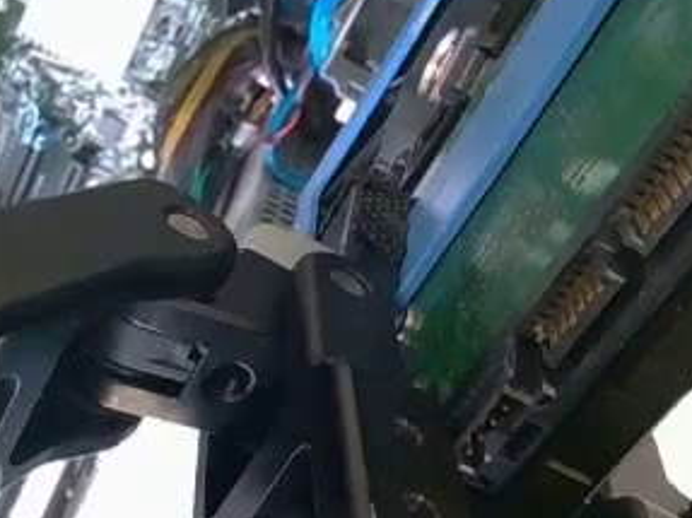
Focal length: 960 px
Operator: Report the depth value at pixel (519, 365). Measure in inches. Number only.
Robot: 4.0
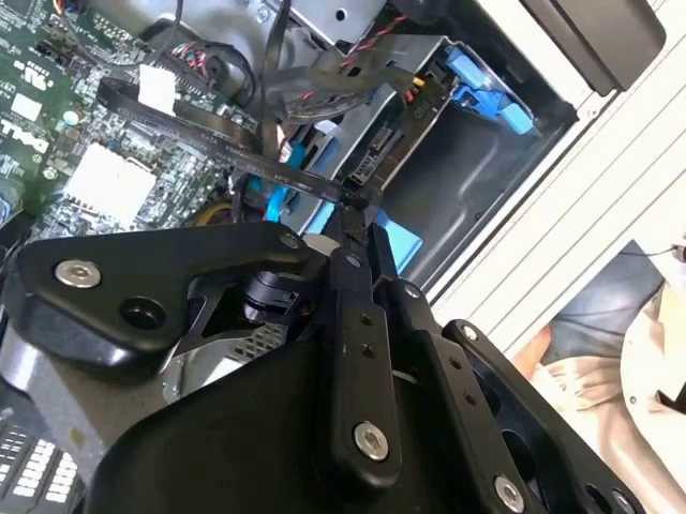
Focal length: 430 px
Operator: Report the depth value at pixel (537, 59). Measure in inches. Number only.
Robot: 6.4
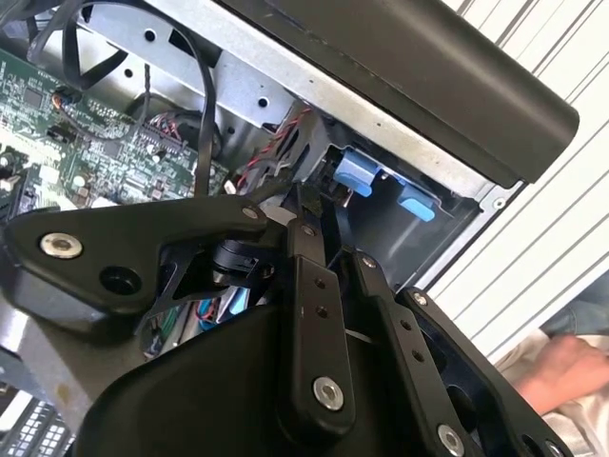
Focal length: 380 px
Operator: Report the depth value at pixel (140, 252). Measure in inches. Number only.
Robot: 3.0
